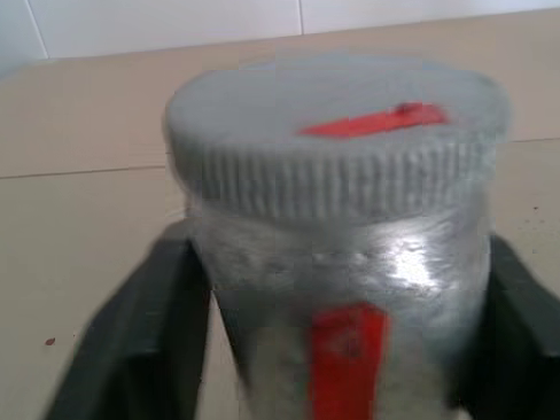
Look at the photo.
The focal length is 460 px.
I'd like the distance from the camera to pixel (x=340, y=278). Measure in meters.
around 0.057m
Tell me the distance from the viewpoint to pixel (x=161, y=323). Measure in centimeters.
around 6.3cm
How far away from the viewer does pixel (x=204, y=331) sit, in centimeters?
around 8.2cm
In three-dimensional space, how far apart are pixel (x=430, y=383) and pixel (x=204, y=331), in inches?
around 1.5in
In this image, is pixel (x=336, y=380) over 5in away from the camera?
no
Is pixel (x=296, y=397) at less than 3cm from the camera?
no
